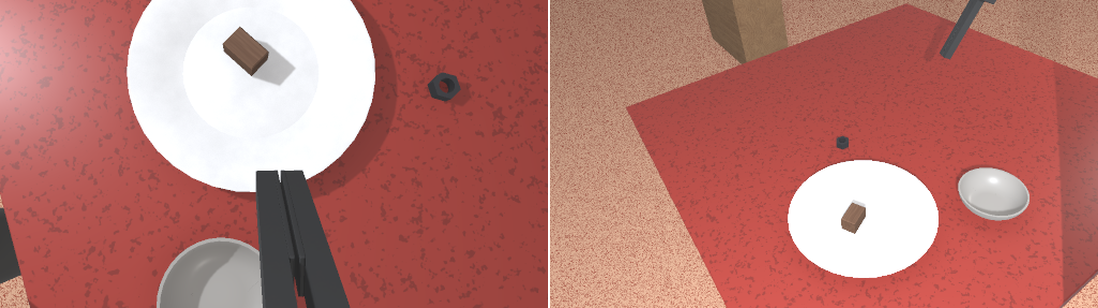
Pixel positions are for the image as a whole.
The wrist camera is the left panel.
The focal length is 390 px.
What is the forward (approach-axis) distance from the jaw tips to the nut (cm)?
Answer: 29.9cm
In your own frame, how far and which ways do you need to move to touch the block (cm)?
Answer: Left 0.8cm, then up 0.3cm, then forward 28.8cm
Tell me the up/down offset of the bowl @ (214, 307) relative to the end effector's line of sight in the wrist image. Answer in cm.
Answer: Down 23.1cm
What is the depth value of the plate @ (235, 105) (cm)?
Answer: 41.3cm
